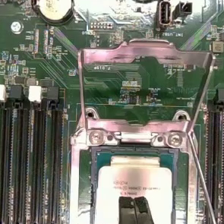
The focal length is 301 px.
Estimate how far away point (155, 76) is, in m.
0.184
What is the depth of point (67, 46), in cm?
18.4
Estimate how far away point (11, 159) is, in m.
0.178
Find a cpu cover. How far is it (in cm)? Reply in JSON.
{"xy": [139, 46], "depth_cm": 12.5}
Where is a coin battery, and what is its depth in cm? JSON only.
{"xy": [55, 4], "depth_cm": 17.9}
